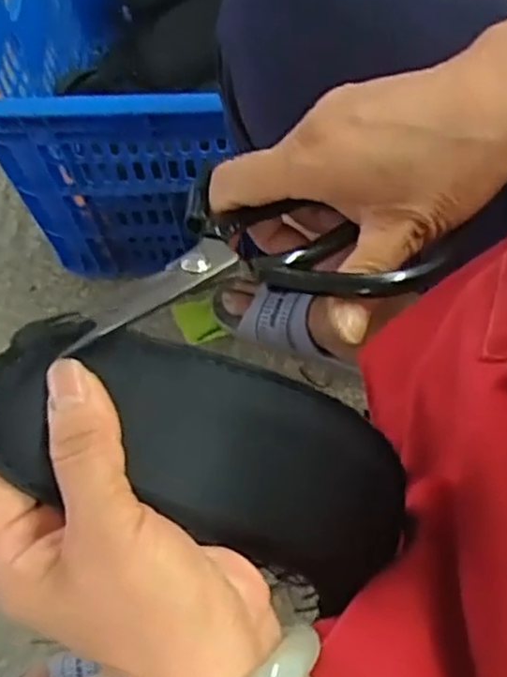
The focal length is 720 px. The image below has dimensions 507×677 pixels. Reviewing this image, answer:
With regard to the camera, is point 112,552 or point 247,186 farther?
point 247,186

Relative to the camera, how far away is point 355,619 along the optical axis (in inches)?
12.92

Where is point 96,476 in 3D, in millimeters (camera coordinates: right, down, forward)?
(-49, 43, 223)

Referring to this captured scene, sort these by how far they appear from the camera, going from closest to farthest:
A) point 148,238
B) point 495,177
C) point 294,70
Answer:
point 495,177 < point 294,70 < point 148,238

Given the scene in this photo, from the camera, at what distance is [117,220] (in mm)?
769

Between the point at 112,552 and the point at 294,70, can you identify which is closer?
the point at 112,552

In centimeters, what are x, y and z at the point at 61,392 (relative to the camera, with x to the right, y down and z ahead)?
(-6.4, 1.8, 23.8)

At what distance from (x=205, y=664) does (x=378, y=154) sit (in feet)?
0.626

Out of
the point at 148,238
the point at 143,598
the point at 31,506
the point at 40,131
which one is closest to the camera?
the point at 143,598

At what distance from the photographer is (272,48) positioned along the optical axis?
453 mm

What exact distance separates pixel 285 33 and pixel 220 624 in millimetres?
358

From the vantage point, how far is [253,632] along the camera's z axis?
0.232 metres

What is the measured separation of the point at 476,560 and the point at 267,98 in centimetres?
31.2

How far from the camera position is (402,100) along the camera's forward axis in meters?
0.287

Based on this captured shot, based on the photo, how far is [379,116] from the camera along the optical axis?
285 mm

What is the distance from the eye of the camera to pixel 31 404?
249 millimetres

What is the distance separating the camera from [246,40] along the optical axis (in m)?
0.453

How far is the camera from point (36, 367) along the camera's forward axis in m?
0.250

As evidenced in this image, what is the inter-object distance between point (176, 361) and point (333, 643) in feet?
0.519

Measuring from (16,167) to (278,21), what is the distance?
0.352 m

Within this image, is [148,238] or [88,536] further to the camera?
[148,238]

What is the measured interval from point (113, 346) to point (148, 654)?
0.101 meters

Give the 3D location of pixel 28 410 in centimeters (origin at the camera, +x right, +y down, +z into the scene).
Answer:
(-7.8, 2.5, 24.8)
